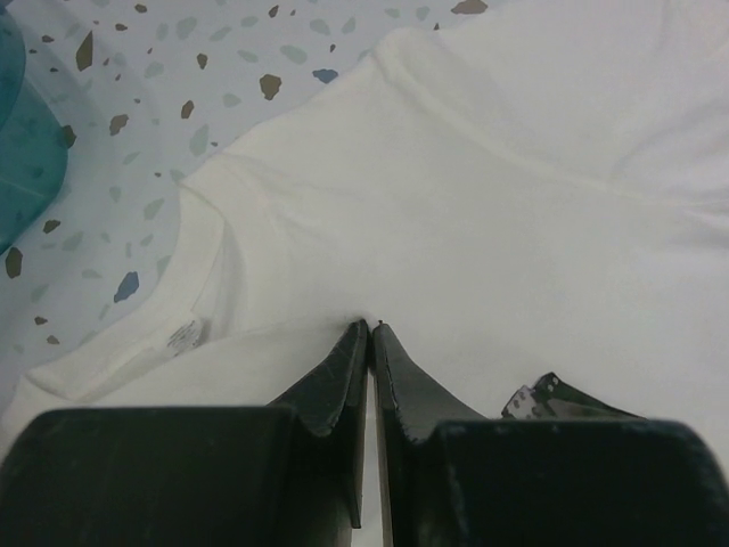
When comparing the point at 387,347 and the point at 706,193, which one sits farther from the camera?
the point at 706,193

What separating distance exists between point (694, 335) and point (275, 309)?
22.5 cm

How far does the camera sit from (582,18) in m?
0.28

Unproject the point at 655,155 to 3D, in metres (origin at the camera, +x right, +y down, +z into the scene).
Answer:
(0.160, -0.071, 0.251)

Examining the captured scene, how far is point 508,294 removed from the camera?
245 mm

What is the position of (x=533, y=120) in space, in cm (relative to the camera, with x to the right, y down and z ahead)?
(9.5, -9.5, 26.5)

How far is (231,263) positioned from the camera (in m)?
0.27

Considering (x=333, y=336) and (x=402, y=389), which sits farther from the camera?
(x=333, y=336)

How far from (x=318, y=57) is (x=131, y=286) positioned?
0.623 feet

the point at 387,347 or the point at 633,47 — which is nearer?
the point at 387,347

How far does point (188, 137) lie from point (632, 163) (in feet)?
0.90

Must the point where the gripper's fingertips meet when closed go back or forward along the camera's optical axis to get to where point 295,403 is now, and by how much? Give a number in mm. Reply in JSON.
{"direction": "back", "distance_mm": 68}

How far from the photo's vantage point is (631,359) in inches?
9.05

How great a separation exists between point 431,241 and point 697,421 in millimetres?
162

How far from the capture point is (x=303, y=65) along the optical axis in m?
0.29

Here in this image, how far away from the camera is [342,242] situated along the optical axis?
0.26m

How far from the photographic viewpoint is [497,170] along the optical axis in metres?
0.26

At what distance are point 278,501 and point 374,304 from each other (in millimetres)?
222

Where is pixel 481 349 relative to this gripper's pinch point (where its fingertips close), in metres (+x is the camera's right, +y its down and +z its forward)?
(0.059, 0.019, 0.091)

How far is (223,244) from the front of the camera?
0.897 ft

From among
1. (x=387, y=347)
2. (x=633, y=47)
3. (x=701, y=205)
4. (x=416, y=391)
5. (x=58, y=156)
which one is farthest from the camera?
(x=58, y=156)

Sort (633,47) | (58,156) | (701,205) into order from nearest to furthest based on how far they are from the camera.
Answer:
(701,205)
(633,47)
(58,156)

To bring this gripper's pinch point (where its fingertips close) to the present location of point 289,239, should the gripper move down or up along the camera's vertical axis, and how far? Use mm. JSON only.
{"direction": "up", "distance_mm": 42}

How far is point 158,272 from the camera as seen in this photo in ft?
0.90

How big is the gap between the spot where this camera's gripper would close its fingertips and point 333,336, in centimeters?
10.5

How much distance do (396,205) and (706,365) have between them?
182 millimetres

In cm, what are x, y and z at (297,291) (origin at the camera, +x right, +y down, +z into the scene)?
(-4.4, 0.6, 26.1)
